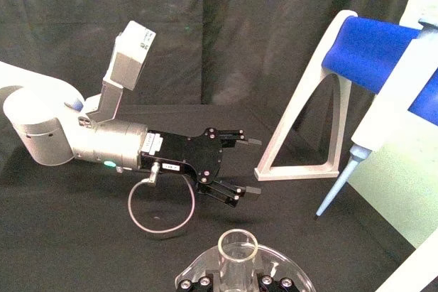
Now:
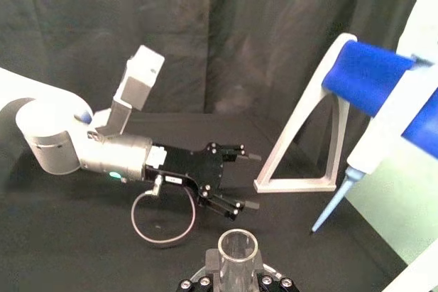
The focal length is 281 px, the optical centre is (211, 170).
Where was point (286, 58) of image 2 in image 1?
[283, 44]
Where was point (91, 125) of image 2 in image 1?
[82, 111]
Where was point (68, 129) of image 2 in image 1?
[58, 116]
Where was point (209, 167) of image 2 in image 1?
[207, 152]
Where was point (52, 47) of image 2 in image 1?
[42, 40]
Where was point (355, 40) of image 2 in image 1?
[355, 16]
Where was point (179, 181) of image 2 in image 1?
[177, 168]
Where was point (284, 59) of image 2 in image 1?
[281, 45]
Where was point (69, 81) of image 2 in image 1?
[62, 74]
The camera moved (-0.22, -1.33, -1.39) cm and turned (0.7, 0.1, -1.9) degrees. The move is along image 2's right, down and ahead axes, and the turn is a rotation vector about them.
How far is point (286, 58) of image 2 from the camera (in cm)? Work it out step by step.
Match in image 1: (283, 44)
Lens distortion: small
Corrected for the turn = (283, 44) rotated by (-0.7, -0.1, 1.9) degrees = (286, 51)
Shift in y = 51 - 58 = -7 px, too small to triangulate
Estimated depth ≈ 75.6 cm
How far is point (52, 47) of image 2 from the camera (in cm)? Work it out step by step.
Match in image 1: (42, 40)
Lens distortion: small
Corrected for the turn = (42, 40) rotated by (-0.7, -0.1, 1.9) degrees = (47, 39)
Shift in y = 39 - 47 = -8 px, too small to triangulate
Estimated depth ≈ 63.7 cm
